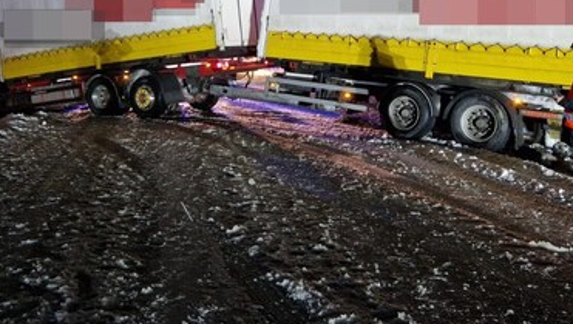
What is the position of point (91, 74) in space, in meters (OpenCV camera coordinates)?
(-4.15, -1.86, 13.88)

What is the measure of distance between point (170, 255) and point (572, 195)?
456 centimetres

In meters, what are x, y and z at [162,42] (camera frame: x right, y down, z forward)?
(-2.37, -2.30, 12.47)

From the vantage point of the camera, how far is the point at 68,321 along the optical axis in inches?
154

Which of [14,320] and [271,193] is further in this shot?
[271,193]

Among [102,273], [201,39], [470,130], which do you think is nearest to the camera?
[102,273]

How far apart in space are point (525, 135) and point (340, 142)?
281 cm

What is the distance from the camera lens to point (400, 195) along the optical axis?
6.97 m

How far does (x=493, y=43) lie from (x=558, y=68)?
96 centimetres

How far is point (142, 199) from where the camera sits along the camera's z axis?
21.9 ft

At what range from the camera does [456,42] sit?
9752 millimetres

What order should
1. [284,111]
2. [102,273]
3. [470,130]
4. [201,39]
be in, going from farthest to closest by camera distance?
[284,111]
[201,39]
[470,130]
[102,273]

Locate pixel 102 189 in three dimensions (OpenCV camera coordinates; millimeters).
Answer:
(-1994, 291, 7104)

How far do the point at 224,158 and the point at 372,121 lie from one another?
208 inches

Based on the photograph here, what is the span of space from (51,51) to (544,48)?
10.2 m

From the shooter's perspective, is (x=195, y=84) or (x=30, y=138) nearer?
(x=30, y=138)

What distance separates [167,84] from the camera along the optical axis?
496 inches

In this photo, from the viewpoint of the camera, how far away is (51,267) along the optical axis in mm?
4741

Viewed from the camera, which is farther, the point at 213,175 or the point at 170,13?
the point at 170,13

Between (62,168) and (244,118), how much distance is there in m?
5.70

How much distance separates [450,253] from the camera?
5.20 meters

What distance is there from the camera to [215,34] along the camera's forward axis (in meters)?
11.8

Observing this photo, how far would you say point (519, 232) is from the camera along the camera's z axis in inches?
229
